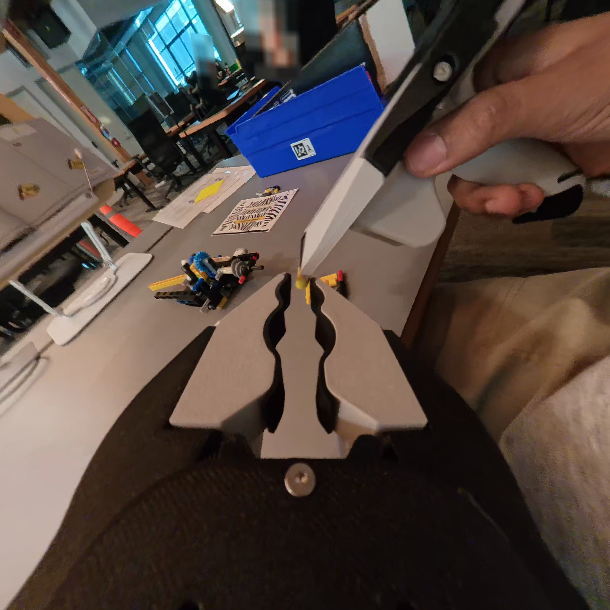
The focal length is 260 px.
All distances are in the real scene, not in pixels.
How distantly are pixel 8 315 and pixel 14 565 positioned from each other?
2.390 m

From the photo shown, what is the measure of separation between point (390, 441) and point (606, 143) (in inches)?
6.50

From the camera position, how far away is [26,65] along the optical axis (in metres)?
4.618

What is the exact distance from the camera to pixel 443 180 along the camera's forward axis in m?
0.267

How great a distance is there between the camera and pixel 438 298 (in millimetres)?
240

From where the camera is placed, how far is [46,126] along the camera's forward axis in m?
0.425

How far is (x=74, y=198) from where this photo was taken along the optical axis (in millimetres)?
415

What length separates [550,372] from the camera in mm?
153

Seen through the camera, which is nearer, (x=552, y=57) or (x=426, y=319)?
(x=552, y=57)

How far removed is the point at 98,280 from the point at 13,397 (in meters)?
0.261

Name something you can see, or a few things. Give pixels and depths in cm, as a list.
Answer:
- blue bin (307, 125): 41.2 cm
- part-built model (214, 280): 30.8 cm
- striped sticker sheet (255, 211): 44.8 cm

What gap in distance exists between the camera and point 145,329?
35.5cm

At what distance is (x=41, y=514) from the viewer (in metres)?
0.225

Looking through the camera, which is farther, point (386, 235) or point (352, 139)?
point (352, 139)

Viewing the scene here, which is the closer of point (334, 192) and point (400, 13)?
point (334, 192)

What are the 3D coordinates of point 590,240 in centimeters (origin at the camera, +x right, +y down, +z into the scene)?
(99.0, -22.2, 88.7)

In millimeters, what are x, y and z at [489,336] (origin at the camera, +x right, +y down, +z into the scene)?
(139, 24, 192)

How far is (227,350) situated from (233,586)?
0.186 feet
